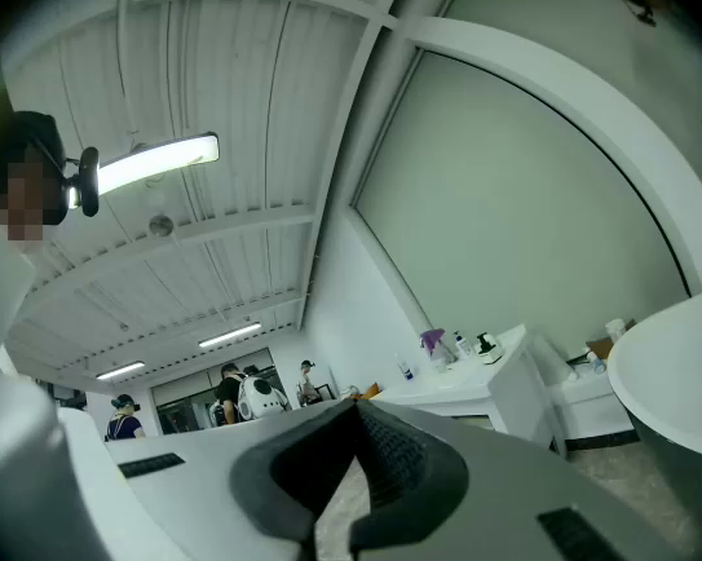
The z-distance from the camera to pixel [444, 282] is 133 centimeters.
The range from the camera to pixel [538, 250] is 75 centimeters.
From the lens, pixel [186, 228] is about 160 centimeters away.
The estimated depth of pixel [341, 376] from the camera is 347 centimeters.
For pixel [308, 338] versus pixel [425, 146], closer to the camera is pixel [425, 146].
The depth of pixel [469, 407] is 58 centimeters.
